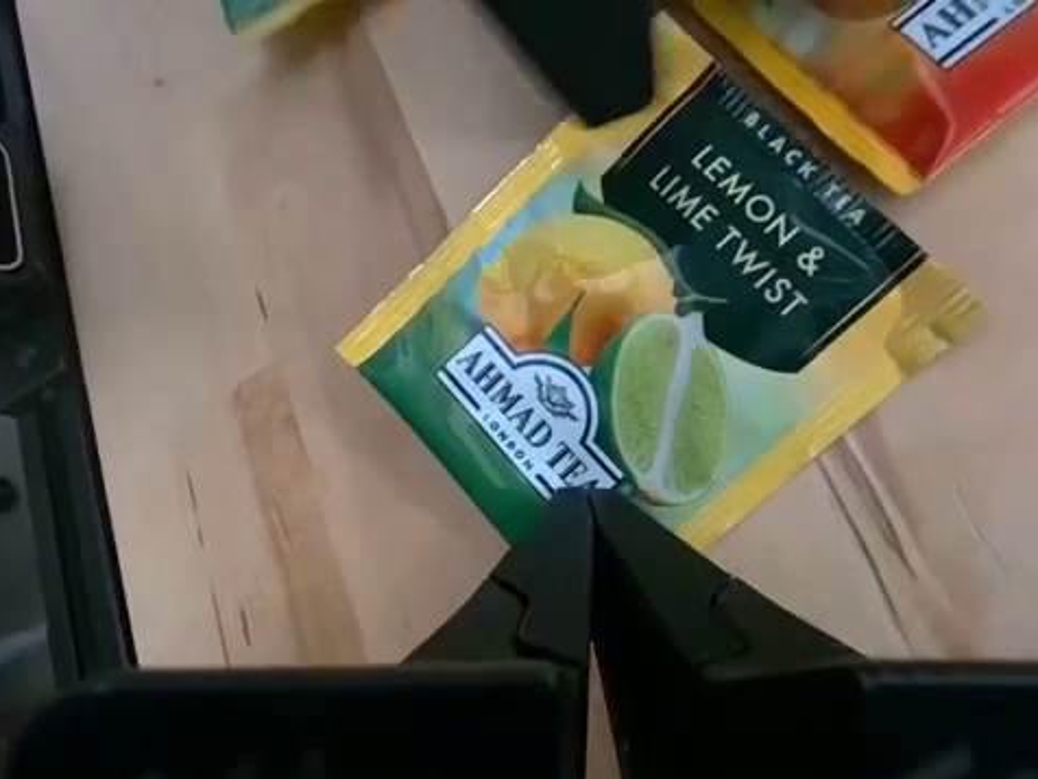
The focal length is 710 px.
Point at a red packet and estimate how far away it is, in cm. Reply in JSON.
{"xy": [901, 73], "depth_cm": 10.6}
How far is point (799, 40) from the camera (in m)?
0.11
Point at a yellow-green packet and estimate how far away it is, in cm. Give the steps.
Pixel: (674, 306)
Edge pixels: (483, 508), (822, 166)
Size in the image = √((822 − 483)² + (508 − 166)²) = 482 px
Physical size ≈ 7.6 cm
Distance = focal length × physical size / size in the image = 710 × 7.6 / 482 = 11.2 cm
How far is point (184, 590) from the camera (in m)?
0.14
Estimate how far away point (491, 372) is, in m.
0.12
